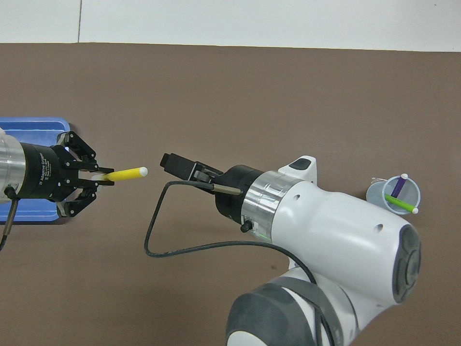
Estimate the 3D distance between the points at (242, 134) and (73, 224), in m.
0.502
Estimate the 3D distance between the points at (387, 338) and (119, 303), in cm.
67.4
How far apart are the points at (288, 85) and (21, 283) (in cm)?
86.9
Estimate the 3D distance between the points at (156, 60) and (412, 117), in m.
0.728
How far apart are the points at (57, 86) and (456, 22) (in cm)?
114.3
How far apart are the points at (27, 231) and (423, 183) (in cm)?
104.6
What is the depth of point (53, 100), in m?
0.901
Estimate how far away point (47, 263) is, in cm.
83.6
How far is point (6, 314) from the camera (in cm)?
81.7
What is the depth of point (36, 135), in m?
0.887
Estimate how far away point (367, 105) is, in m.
0.922
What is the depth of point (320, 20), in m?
0.948
